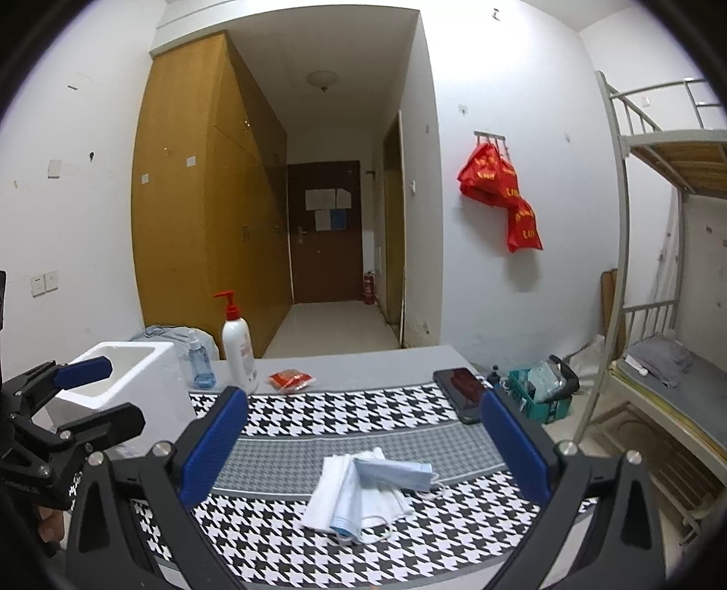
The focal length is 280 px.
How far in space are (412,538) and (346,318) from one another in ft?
10.453

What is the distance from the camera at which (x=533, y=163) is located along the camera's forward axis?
4.131 ft

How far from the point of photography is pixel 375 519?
239 mm

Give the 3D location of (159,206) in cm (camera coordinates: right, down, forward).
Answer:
(-121.7, -61.0, 124.5)

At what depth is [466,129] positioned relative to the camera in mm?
1191

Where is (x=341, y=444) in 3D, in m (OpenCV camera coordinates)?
(-0.033, 0.196, 0.366)

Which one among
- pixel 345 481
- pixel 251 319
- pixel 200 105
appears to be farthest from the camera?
pixel 251 319

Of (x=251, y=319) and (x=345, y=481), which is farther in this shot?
(x=251, y=319)

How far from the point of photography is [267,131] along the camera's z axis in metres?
2.409

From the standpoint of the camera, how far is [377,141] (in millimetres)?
2961

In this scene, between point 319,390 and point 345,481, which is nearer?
point 345,481

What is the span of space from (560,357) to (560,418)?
20.42 inches

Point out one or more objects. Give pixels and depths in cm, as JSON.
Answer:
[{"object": "pump bottle", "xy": [237, 345], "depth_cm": 45.6}, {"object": "small spray bottle", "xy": [200, 363], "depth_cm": 49.2}, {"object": "white foam box", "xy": [132, 377], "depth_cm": 22.3}, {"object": "black phone", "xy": [464, 390], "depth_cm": 46.1}, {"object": "red packet", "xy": [291, 379], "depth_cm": 50.2}, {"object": "houndstooth cloth", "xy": [346, 409], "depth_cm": 45.2}]

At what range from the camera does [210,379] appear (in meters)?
0.509

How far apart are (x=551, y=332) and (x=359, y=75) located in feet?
8.866

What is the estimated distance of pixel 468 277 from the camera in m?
1.412

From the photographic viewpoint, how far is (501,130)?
1197 mm

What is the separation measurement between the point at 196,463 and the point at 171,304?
1.767m
